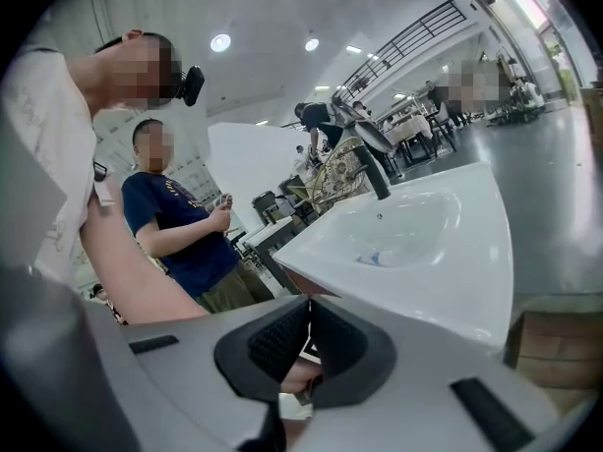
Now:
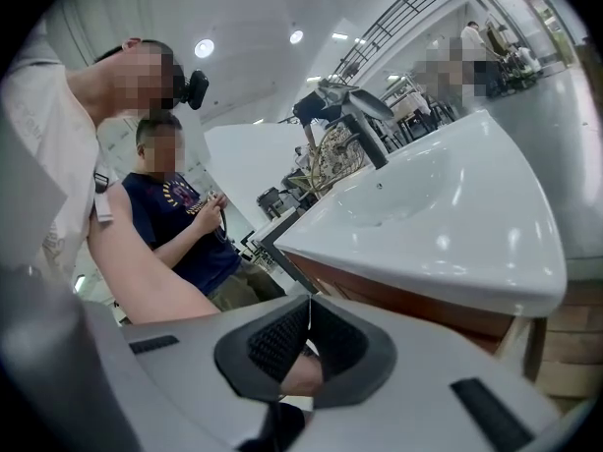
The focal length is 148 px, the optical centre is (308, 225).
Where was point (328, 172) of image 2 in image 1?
[329, 189]
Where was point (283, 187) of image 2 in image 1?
[280, 192]
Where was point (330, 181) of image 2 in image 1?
[330, 197]
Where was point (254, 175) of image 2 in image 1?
[252, 176]
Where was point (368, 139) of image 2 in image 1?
[374, 171]
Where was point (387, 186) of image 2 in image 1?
[387, 218]
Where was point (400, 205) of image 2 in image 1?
[397, 238]
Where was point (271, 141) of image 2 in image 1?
[272, 144]
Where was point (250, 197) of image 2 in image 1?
[246, 198]
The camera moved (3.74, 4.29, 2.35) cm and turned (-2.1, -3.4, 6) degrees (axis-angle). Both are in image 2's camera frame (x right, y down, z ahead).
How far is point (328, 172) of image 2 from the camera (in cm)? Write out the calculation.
Match in image 1: (329, 189)
Lens distortion: small
Corrected for the turn = (329, 189) rotated by (2.1, 3.4, -6) degrees = (334, 180)
Parallax in y = 180 - 172 = 8 px, too small to triangulate
Estimated depth ≈ 81.9 cm
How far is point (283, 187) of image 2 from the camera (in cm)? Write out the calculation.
Match in image 1: (280, 192)
Lens distortion: small
Corrected for the turn = (280, 192) rotated by (2.1, 3.4, -6) degrees = (285, 189)
Parallax in x = 285 - 283 = 2 px, too small to triangulate
Estimated depth ≈ 366.4 cm
